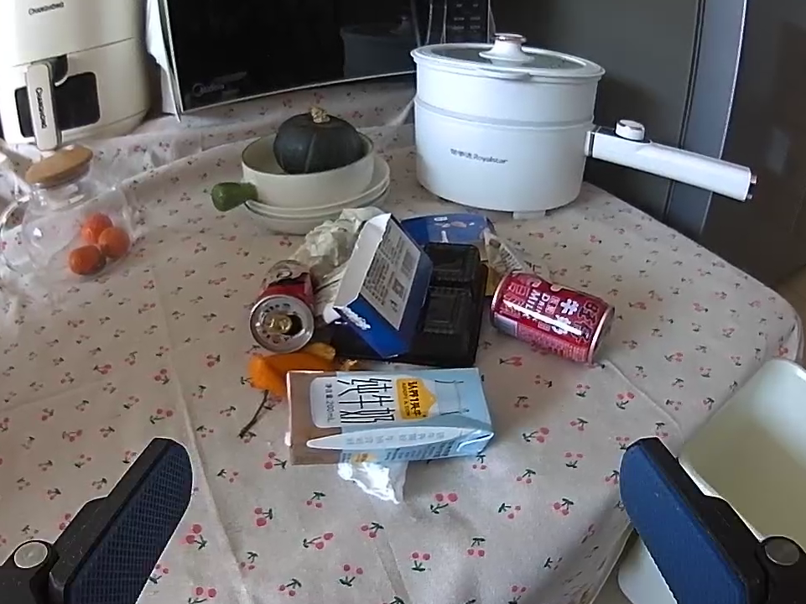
From the image, the width of the red can near (566, 321) is estimated at 0.05 m.
From the white electric pot near (506, 136) to the blue-and-white carton near (384, 283) it is 0.28 m.
